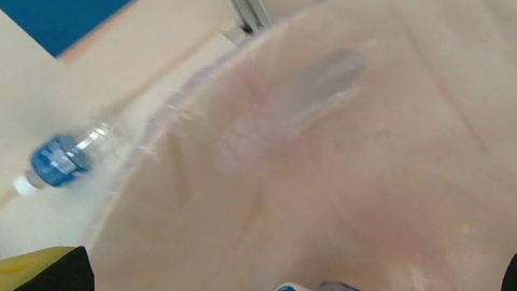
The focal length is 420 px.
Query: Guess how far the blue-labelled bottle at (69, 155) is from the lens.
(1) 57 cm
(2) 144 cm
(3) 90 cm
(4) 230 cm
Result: (1)
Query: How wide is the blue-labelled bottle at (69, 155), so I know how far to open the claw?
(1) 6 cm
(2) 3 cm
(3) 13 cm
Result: (1)
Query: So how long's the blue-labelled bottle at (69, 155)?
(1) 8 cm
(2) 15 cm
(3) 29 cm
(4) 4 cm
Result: (2)
